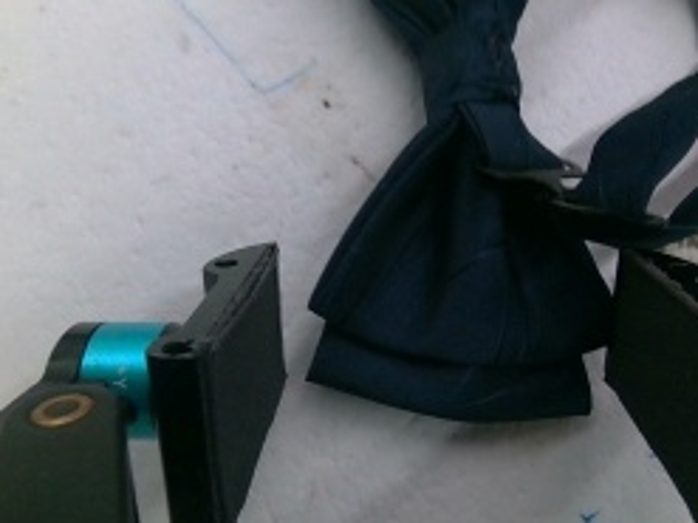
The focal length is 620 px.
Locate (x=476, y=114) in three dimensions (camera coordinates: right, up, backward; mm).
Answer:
(19, 22, -92)

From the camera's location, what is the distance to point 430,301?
0.306 feet

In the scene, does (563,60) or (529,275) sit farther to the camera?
(563,60)

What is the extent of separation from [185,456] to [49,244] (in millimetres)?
67

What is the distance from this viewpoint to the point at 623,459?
108 millimetres

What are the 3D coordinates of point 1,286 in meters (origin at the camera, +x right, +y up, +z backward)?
(-0.064, -0.005, -0.116)

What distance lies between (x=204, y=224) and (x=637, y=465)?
9.2 cm

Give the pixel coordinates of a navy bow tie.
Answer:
[467,303]

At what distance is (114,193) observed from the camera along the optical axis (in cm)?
12.2

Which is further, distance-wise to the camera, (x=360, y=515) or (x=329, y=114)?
(x=329, y=114)

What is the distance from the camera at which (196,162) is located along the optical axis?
12.3cm

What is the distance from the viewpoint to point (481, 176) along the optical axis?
0.09m

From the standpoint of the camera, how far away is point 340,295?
9.3cm

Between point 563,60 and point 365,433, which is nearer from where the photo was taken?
point 365,433

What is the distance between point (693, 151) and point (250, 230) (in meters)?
0.09

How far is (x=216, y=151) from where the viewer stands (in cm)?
12.4

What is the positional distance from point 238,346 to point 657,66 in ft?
0.36

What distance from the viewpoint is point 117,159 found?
0.404 ft
